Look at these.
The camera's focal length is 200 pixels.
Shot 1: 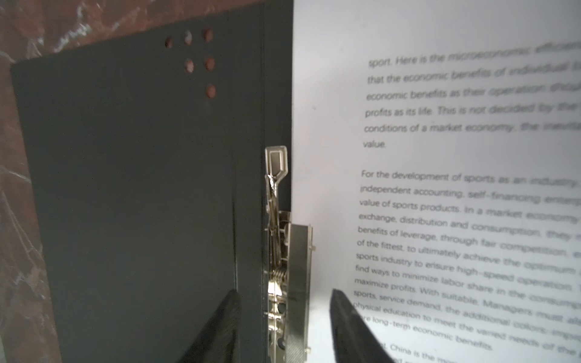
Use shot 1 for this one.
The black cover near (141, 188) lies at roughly 14.9 centimeters from the camera.
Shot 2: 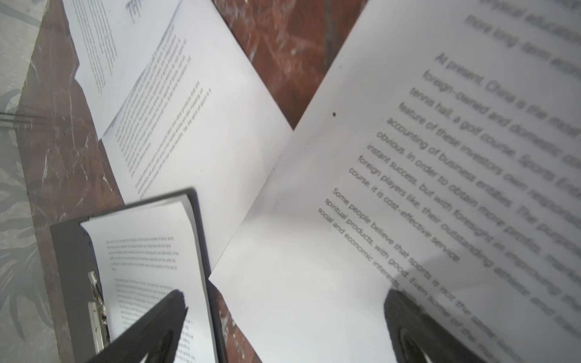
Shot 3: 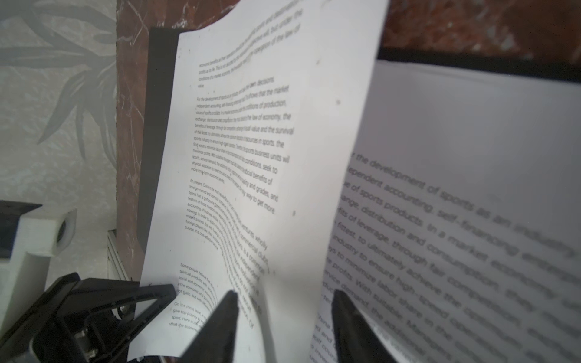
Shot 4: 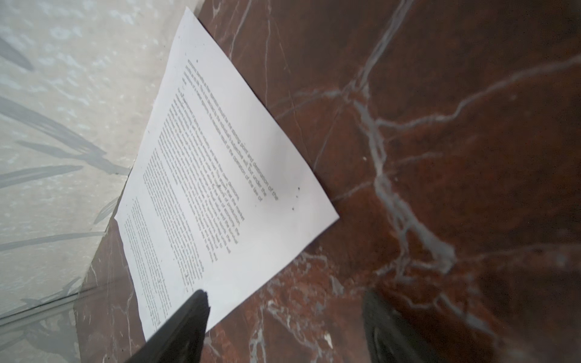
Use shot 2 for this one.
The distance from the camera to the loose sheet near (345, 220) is 10.2 centimeters.
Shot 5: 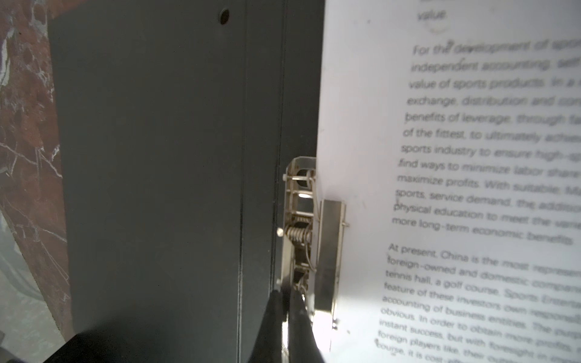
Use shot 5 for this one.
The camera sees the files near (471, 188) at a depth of 7.6 centimeters.
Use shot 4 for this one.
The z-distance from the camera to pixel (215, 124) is 16.2 centimeters.
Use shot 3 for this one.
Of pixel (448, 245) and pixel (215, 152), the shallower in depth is pixel (448, 245).
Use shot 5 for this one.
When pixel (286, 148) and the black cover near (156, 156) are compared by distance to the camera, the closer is pixel (286, 148).
